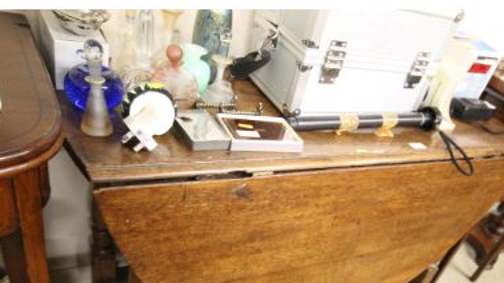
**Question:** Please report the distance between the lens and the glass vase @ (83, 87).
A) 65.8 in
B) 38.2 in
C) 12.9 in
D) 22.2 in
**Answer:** B) 38.2 in

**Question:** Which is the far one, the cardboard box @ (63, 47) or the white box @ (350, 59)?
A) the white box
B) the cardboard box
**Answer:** A) the white box

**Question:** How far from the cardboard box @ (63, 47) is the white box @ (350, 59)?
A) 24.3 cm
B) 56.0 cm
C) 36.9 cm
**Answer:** B) 56.0 cm

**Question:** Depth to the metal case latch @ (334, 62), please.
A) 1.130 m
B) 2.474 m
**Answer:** A) 1.130 m

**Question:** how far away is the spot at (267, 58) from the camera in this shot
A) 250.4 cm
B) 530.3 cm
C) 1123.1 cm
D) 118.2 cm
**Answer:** D) 118.2 cm

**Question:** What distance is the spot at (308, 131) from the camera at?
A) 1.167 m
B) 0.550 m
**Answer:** A) 1.167 m

